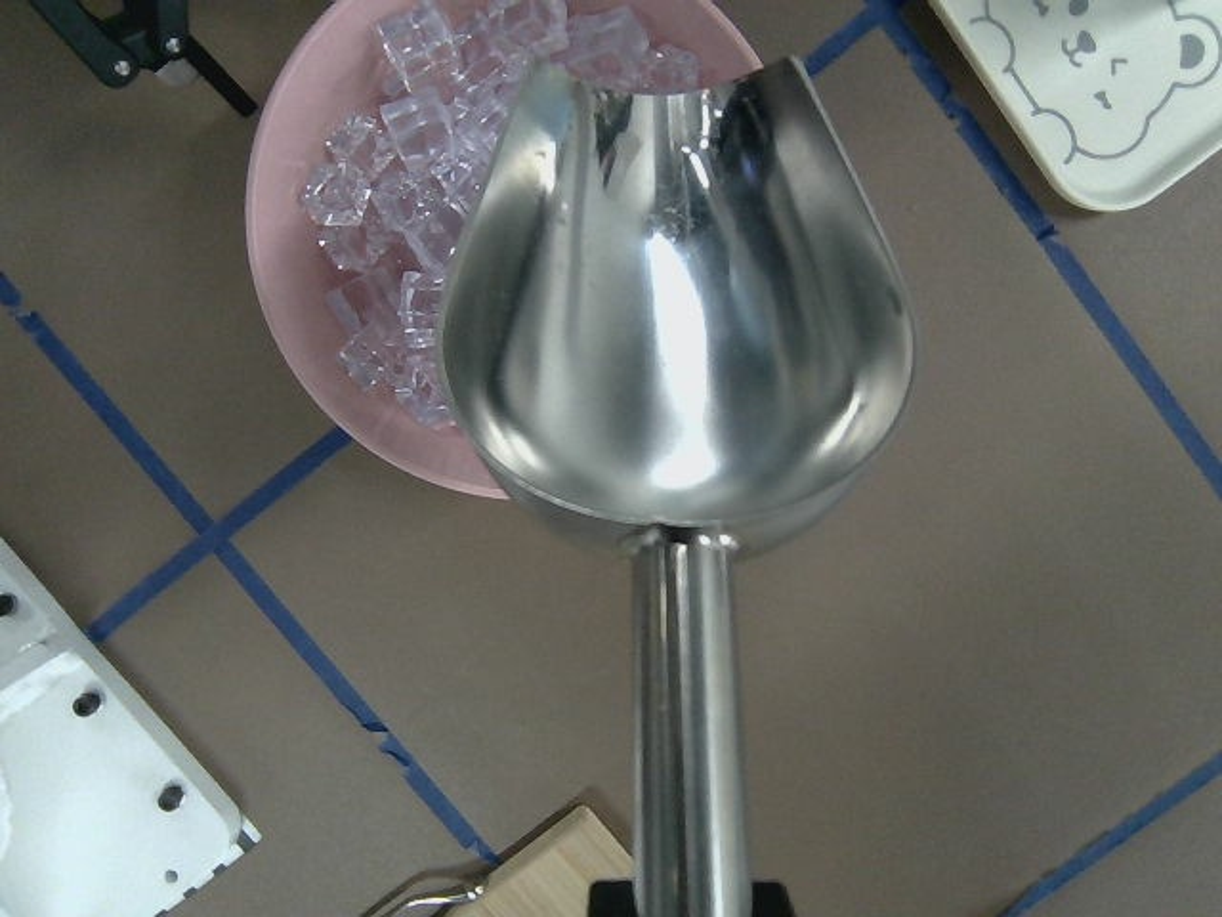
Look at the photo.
Out of the scoop and the ice near (337, 186), closest to the camera is the scoop.
To fit around the ice near (337, 186), the fingers should spread 2.6 cm.
